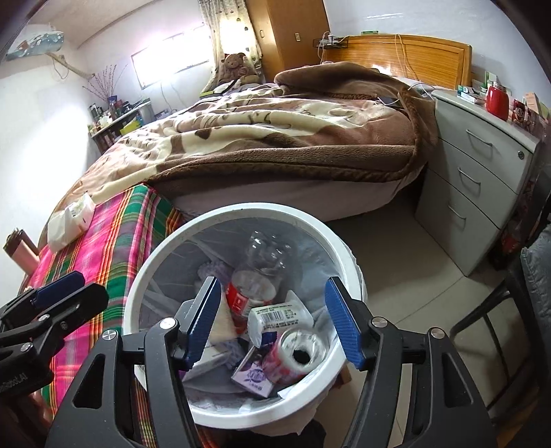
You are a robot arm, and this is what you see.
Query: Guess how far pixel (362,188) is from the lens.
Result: 0.517 m.
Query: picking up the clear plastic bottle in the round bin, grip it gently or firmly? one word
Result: gently
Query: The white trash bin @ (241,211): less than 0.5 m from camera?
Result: Yep.
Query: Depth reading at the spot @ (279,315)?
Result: 0.220 m.
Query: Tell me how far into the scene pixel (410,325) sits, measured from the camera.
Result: 0.521 m.
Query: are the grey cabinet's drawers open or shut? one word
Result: shut
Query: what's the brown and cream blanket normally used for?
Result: keeping warm in bed
